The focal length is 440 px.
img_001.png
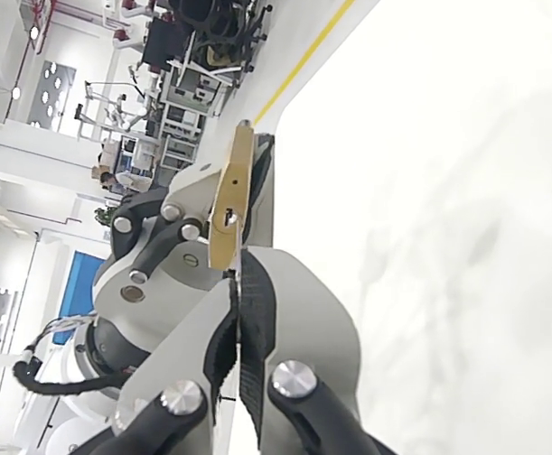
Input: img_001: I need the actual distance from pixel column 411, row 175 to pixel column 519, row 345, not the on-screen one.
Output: Approx. 144 millimetres
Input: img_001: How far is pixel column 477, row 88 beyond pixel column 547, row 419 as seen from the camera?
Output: Approx. 94 millimetres
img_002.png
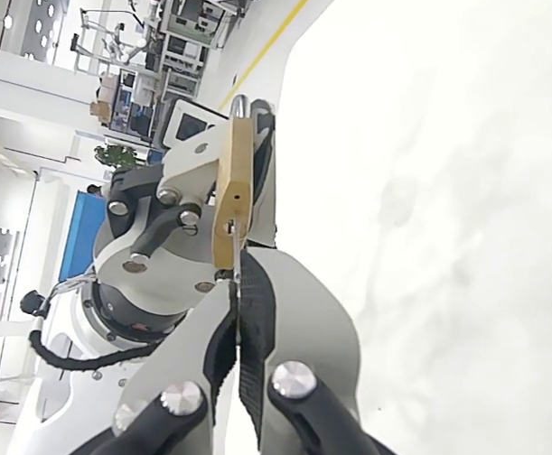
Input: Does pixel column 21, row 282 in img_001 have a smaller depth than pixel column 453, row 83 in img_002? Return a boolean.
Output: False
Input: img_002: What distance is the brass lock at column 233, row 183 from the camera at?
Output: Approx. 141 millimetres
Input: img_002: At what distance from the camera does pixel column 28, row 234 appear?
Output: Approx. 5495 millimetres
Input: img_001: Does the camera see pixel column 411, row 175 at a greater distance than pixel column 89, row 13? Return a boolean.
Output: False
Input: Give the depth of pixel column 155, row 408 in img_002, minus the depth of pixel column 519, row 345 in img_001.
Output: -125 millimetres
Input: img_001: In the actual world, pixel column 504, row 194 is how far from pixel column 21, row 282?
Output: Approx. 6299 millimetres
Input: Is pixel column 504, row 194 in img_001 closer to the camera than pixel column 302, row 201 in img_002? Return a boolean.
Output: True
